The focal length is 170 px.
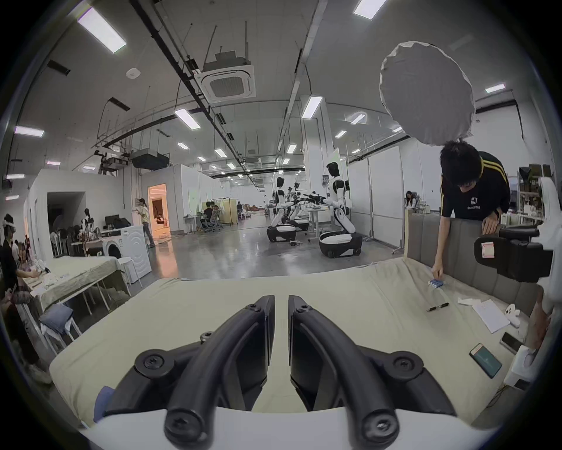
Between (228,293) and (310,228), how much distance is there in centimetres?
458.4

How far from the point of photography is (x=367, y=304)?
0.646 meters

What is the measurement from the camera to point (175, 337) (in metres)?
0.472

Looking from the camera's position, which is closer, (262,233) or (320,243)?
(320,243)

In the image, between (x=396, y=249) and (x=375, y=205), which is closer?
(x=396, y=249)

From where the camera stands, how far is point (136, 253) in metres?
1.943

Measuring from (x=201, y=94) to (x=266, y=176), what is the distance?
5310 millimetres

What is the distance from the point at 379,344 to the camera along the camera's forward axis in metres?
0.400

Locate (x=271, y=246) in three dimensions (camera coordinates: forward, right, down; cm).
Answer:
(374.4, -22.9, 46.4)

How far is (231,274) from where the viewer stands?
2.308 meters

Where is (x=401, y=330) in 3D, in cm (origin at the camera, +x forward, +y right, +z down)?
(42.8, 44.3, 38.4)

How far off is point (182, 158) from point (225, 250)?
6894 mm

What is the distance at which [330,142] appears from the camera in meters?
5.835

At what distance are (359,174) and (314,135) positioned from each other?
3.224 metres

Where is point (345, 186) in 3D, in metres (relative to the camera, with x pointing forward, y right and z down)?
(2.447, 1.005, -0.627)

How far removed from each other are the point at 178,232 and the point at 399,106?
7.935 meters

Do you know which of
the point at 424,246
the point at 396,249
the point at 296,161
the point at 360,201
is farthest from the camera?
the point at 296,161

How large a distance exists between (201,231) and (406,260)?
7.345m

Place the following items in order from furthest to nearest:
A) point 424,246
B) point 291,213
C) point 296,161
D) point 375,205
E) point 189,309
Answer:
point 296,161
point 291,213
point 375,205
point 424,246
point 189,309

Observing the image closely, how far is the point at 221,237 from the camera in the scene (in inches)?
206.66

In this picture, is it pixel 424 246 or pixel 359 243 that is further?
pixel 359 243

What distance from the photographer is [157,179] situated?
19.762 ft

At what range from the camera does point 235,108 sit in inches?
227.01
